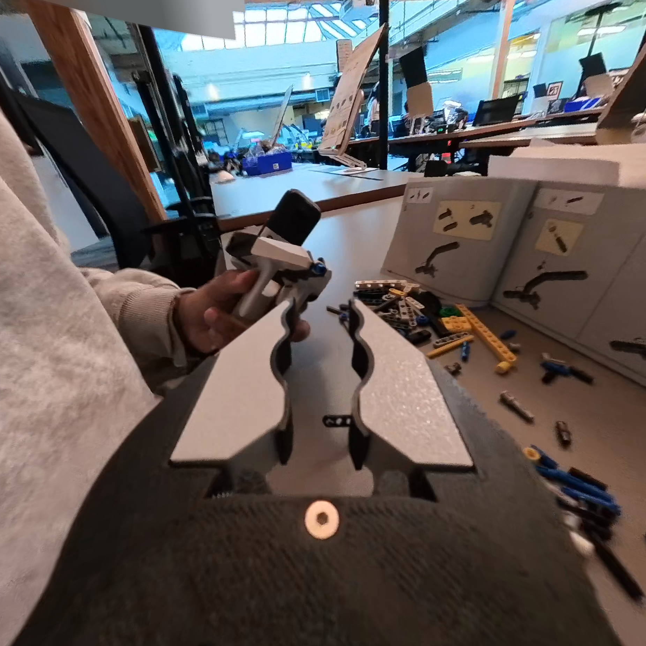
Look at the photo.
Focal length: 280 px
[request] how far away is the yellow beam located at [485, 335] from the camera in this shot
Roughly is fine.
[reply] about 0.27 m
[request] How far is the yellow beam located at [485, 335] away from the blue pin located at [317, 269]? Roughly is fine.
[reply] about 0.19 m
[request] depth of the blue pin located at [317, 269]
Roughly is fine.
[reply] about 0.16 m
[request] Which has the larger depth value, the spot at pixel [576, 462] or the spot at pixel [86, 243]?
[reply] the spot at pixel [86, 243]
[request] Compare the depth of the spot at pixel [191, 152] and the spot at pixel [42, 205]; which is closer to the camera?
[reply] the spot at pixel [42, 205]
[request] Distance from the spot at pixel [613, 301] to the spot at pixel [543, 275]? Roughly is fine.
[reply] about 0.06 m
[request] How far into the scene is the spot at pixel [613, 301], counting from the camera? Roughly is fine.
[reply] about 0.22 m
